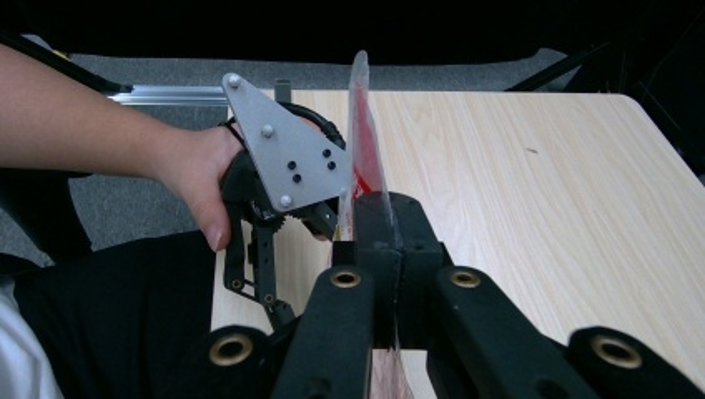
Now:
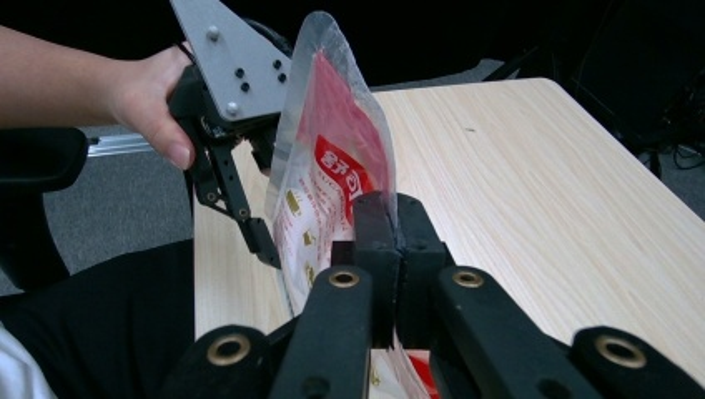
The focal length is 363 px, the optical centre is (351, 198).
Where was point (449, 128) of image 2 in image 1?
[509, 146]
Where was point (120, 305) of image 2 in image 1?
[135, 299]
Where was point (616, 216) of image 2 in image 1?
[690, 279]
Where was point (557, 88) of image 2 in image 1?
[639, 110]
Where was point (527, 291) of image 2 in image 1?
hidden
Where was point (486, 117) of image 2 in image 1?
[552, 136]
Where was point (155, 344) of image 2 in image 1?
[167, 347]
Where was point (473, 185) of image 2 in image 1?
[528, 219]
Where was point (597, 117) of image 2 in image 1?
[660, 129]
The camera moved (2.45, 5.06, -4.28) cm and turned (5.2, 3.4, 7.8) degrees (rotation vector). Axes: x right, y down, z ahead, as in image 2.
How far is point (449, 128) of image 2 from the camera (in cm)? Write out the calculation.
Same point in image 1: (509, 146)
Lens distortion: small
With the camera's turn undone = (509, 146) rotated by (-5.2, -3.4, -7.8) degrees = (477, 161)
Shift in y = 161 - 128 = 33 px
Pixels from centre = 161 - 198 = -37 px
Depth = (focal length * move down - pixels from centre * move ahead) / shift = (363 * 5.06 - (-37) * (-4.28)) / 33 = (1836.78 - 158.36) / 33 = 1678.42 / 33 = 50.9 cm
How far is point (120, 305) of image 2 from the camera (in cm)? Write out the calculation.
Same point in image 1: (135, 299)
Lens distortion: small
With the camera's turn undone = (135, 299) rotated by (-5.2, -3.4, -7.8) degrees = (116, 373)
Shift in y = 373 - 305 = 68 px
Pixels from centre = 373 - 198 = 175 px
Depth = (focal length * move down - pixels from centre * move ahead) / shift = (363 * 5.06 - 175 * (-4.28)) / 68 = (1836.78 - (-749)) / 68 = 2585.78 / 68 = 38.0 cm
